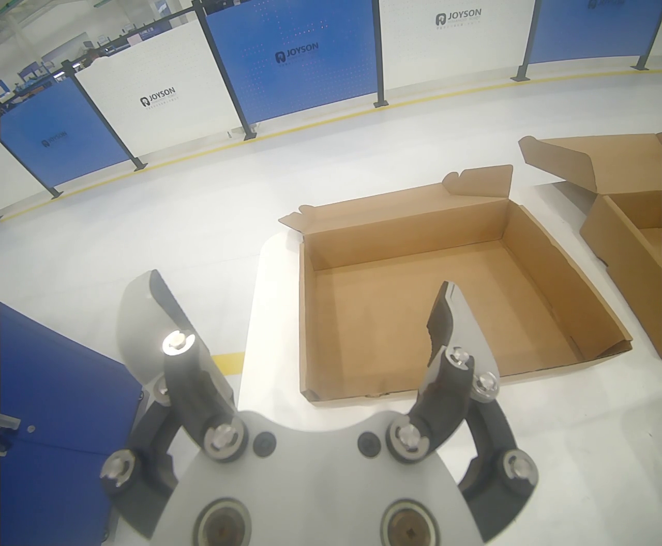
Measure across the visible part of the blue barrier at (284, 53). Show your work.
Actual size ≈ 143.9 cm
Edges: (225, 68), (373, 31)
Size in the image = √((373 - 225)² + (68 - 31)²) = 153 px
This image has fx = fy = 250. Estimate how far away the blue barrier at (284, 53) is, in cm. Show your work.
Distance = focal length · actual size / size in the image = 250 · 143.9 / 153 = 235.1 cm
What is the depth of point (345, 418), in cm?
27.8
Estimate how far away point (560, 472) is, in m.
0.204
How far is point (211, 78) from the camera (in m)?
2.359
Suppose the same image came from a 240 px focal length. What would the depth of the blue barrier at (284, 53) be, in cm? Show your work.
Distance = focal length · actual size / size in the image = 240 · 143.9 / 153 = 225.7 cm
